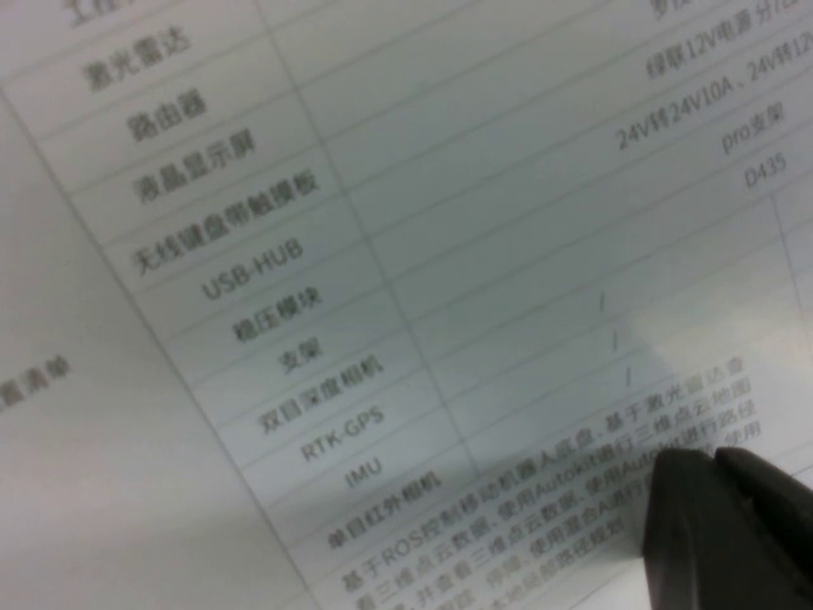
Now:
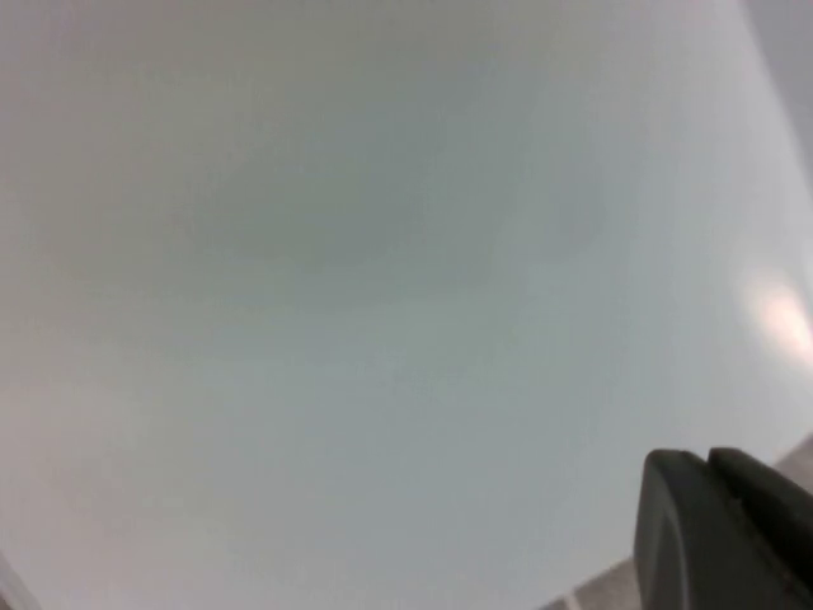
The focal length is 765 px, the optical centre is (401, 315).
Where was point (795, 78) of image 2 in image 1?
out of view
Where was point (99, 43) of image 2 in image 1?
out of view
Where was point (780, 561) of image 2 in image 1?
on the gripper
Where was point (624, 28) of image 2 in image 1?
out of view
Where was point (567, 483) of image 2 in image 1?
hidden
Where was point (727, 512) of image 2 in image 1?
on the gripper
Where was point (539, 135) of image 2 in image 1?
out of view
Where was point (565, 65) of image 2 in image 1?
out of view
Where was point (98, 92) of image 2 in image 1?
out of view
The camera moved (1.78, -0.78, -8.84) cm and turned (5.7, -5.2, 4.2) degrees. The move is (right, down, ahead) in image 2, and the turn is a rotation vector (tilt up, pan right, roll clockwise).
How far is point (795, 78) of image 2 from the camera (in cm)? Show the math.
In image 1: out of view, so can't triangulate
Depth ≈ 21.7 cm
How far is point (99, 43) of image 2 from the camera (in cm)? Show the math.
In image 1: out of view, so can't triangulate
Depth ≈ 18.2 cm
